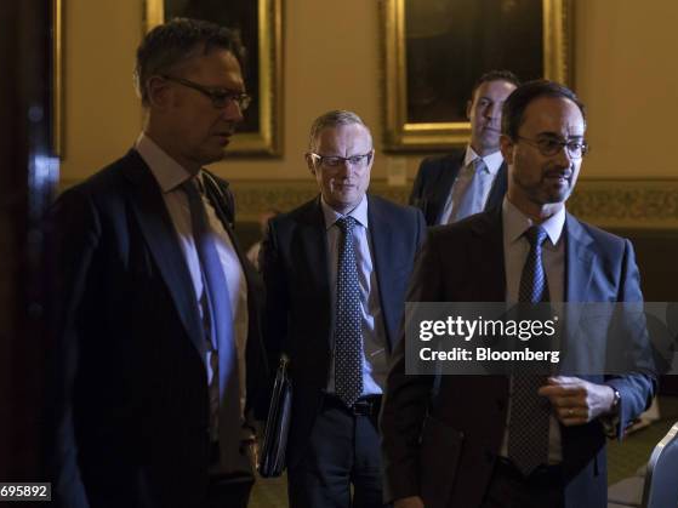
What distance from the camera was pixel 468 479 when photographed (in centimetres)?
219

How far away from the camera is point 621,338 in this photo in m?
2.26

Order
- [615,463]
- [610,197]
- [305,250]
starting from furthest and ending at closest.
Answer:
[610,197], [615,463], [305,250]

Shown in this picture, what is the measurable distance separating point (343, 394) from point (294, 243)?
520 millimetres

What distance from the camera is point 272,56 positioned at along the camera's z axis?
9304 mm

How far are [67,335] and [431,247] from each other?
977 millimetres

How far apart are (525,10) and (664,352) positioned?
6.17 metres

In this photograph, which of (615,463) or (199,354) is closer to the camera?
(199,354)

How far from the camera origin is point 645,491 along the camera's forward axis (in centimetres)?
216

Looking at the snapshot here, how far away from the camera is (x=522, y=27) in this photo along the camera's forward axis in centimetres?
815

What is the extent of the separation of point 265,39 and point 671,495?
7602 mm

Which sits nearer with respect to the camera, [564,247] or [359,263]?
[564,247]

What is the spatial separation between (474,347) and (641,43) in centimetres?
609

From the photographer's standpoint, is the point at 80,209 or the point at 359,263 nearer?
the point at 80,209

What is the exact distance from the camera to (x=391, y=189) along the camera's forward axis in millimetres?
8907

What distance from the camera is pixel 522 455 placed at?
215 cm

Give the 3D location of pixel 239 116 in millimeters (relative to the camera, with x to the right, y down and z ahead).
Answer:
(-206, -283, 1999)

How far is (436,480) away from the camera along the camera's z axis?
2.27m

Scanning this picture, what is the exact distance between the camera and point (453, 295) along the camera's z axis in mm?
2287

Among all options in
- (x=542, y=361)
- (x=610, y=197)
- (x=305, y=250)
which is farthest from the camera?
(x=610, y=197)

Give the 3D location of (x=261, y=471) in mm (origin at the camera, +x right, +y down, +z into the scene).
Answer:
(-233, 650, 2896)

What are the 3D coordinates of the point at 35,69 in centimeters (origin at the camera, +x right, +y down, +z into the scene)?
(-13, -8, 43)

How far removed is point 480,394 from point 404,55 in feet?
22.5
